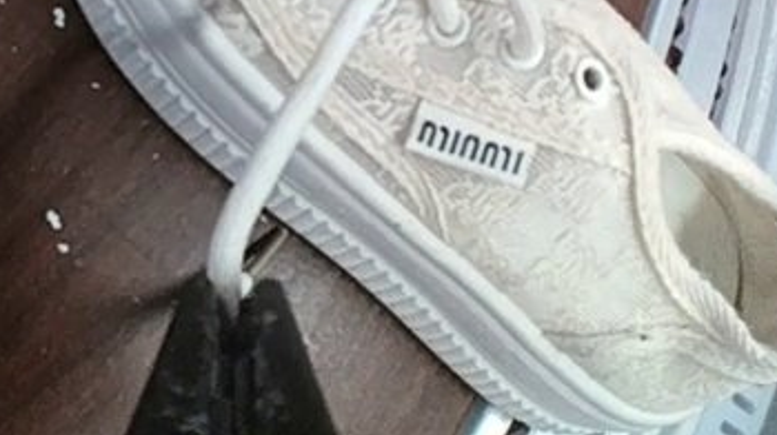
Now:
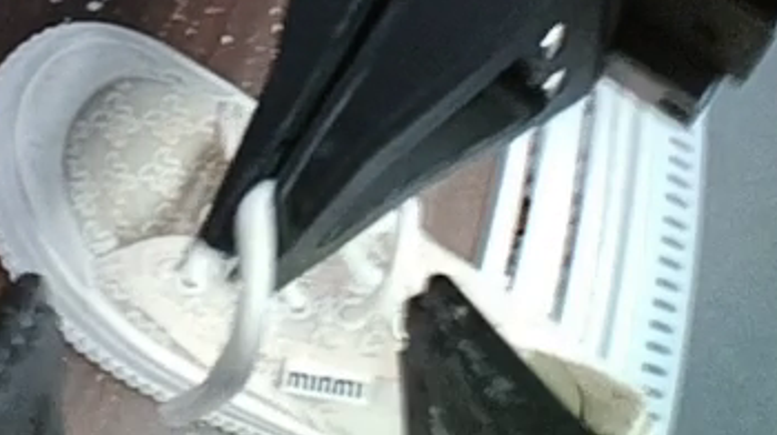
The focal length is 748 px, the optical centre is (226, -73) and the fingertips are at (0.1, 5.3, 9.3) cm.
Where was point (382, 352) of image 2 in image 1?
[556, 110]
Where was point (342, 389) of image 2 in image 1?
[495, 157]
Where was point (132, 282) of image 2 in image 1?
out of view
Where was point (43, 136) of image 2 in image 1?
out of view
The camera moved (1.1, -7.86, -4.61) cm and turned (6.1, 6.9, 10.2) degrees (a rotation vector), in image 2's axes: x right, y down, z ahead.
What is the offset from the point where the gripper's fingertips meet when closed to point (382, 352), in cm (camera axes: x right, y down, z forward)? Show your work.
In image 1: (556, 110)
Lens distortion: too large to triangulate
Depth by eye ≈ 18.2 cm
Right of the camera ≈ 4.3 cm
Down from the camera ≈ 11.8 cm
From the fingertips = (right, down, depth) − fingertips = (4.3, 11.8, 18.2) − (0.1, 5.3, 9.3) = (4.2, 6.5, 8.9) cm
If I closed now, would that point be between the fingertips? no
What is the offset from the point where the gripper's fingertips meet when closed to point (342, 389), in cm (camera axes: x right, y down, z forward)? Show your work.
In image 1: (495, 157)
Lens distortion: too large to triangulate
Depth by eye ≈ 17.9 cm
Right of the camera ≈ 3.2 cm
Down from the camera ≈ 12.8 cm
From the fingertips = (right, down, depth) − fingertips = (3.2, 12.8, 17.9) − (0.1, 5.3, 9.3) = (3.1, 7.5, 8.6) cm
If I closed now, would that point be between the fingertips? no
